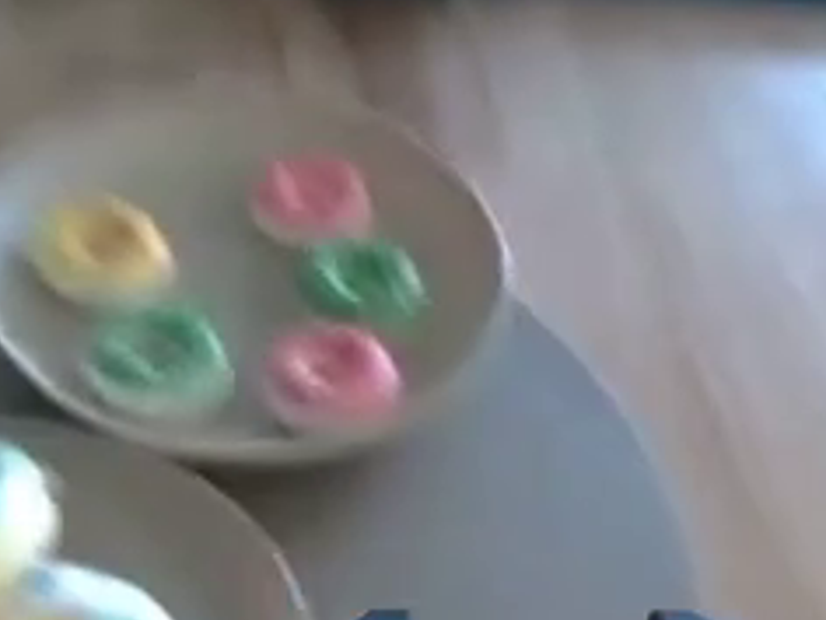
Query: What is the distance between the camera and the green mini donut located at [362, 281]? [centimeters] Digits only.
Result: 42.7
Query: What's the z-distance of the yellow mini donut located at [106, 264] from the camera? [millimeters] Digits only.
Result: 411
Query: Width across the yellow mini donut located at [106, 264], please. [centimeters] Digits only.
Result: 4.9
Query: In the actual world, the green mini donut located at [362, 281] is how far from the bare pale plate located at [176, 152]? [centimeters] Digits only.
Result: 10.1
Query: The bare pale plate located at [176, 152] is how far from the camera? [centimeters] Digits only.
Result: 45.8
